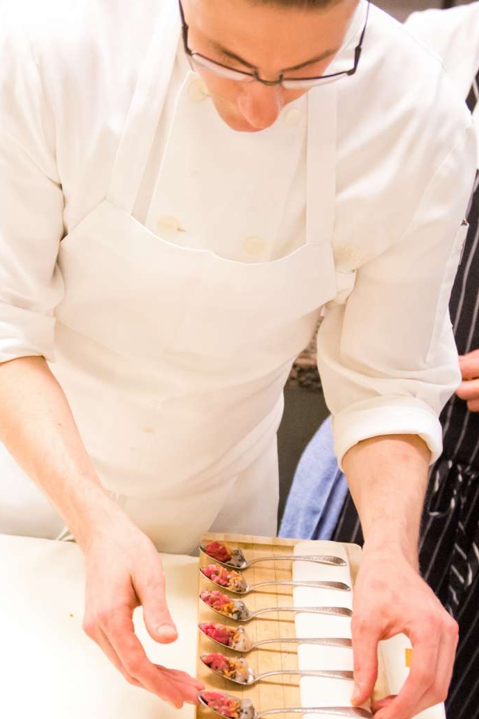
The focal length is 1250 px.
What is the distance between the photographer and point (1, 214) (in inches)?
54.1

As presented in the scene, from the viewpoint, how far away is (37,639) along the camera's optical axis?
4.16 ft

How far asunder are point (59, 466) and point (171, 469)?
318 millimetres

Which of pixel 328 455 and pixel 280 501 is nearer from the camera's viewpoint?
pixel 328 455

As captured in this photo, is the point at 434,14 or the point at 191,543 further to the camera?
the point at 434,14

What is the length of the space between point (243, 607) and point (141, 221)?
1.44 ft

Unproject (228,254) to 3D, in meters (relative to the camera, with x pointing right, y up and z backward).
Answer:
(-0.01, 0.12, -1.41)

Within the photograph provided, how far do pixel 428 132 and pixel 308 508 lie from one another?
2.52 feet

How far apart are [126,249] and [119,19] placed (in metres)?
0.24

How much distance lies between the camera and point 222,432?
5.24ft

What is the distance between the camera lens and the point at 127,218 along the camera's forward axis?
1.38 meters

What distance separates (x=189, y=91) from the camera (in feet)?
4.41

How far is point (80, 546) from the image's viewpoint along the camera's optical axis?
1.31 m

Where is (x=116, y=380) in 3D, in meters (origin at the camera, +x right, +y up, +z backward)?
(-0.15, -0.03, -1.54)

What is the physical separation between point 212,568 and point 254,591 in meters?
0.05

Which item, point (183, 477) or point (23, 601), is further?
point (183, 477)

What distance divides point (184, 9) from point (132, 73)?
0.69 feet

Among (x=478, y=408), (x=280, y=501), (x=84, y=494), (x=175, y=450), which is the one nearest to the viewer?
(x=84, y=494)

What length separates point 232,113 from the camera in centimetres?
125

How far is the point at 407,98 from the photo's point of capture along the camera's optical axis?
1372mm

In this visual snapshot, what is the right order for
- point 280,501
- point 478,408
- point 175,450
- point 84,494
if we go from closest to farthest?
1. point 84,494
2. point 175,450
3. point 478,408
4. point 280,501

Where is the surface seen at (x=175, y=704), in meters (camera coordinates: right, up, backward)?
(-0.06, -0.33, -1.15)

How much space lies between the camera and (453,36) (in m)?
2.12
